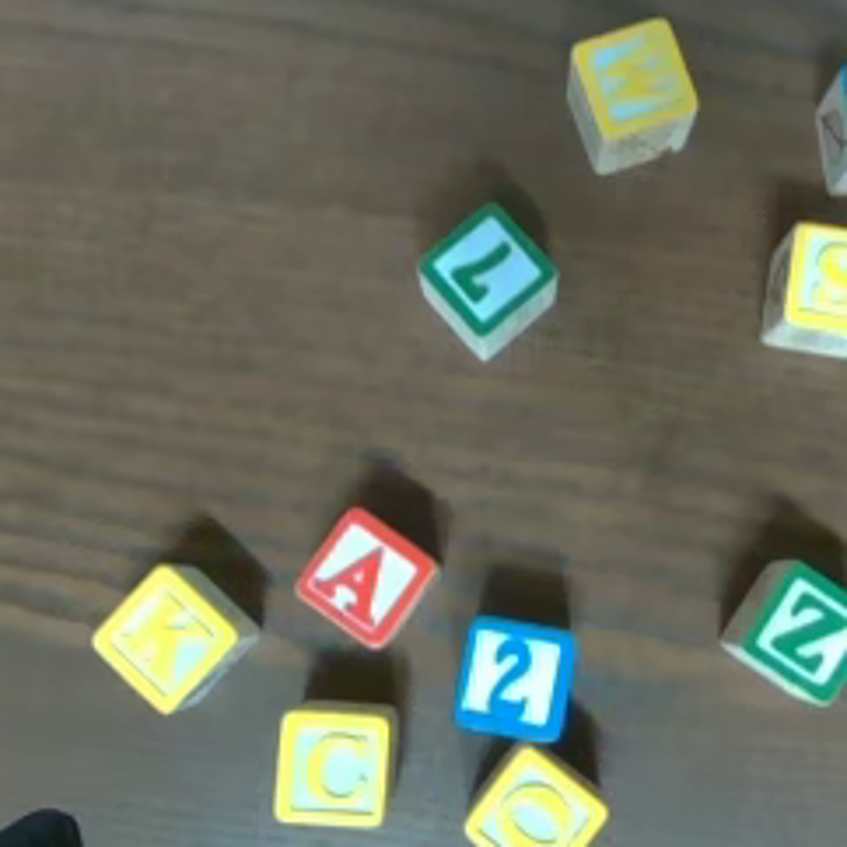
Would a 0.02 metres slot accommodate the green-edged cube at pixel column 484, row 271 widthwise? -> No.
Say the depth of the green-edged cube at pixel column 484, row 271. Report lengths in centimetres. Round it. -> 32 centimetres.
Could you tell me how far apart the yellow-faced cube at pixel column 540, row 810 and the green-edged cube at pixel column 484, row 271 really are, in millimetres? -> 151 millimetres.
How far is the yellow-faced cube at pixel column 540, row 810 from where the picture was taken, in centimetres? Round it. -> 31 centimetres.
